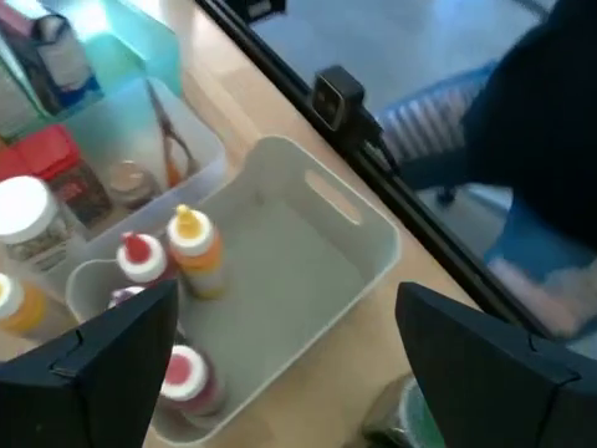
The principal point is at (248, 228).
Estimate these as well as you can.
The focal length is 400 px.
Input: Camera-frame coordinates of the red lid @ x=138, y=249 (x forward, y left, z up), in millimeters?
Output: 240, 66, -13
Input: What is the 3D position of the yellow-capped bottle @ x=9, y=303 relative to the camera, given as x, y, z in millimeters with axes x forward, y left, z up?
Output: 246, 147, -46
